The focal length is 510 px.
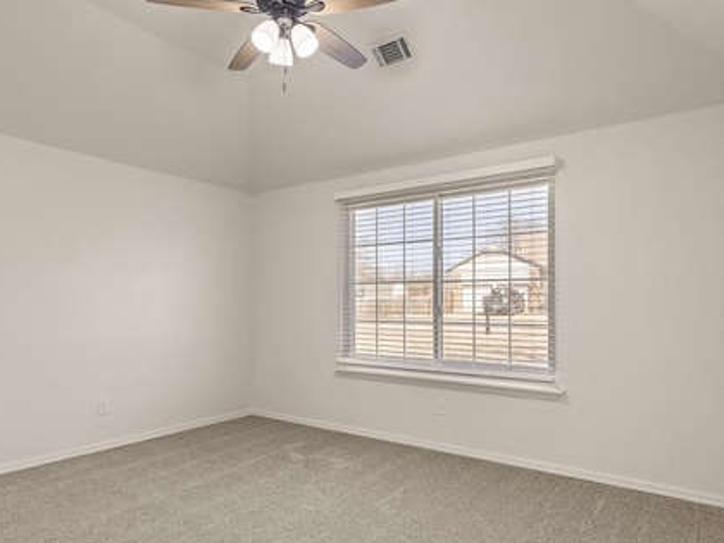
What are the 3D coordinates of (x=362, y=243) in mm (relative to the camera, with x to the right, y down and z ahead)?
(-2, -249, 4798)

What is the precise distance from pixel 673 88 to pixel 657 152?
377 mm

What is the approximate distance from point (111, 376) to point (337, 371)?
6.43 feet

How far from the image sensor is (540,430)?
3669mm

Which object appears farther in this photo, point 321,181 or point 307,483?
point 321,181

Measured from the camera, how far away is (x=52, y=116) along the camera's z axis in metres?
3.61

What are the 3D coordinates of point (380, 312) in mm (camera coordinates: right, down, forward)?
(155, 384, 4674)

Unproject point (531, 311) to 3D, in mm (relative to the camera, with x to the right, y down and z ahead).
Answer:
(1241, 299, 3838)

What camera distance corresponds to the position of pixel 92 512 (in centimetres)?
275

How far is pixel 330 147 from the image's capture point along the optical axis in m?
4.53

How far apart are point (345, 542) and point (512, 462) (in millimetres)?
1731

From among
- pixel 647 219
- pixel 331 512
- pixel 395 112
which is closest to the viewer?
pixel 331 512

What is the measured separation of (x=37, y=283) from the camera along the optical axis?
3.70 metres

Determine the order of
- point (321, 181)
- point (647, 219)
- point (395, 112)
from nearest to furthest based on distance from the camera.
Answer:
point (647, 219) → point (395, 112) → point (321, 181)

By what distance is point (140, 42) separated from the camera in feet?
11.4

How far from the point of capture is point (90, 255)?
4049 millimetres

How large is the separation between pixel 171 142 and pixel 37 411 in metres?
2.38

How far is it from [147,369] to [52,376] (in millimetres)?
796

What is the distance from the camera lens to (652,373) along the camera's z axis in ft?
10.8

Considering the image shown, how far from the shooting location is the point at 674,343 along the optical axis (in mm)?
3248

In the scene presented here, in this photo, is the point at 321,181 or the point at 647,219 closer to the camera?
the point at 647,219

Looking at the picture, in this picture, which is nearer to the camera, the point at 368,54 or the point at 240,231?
the point at 368,54

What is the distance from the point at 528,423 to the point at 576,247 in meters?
1.29
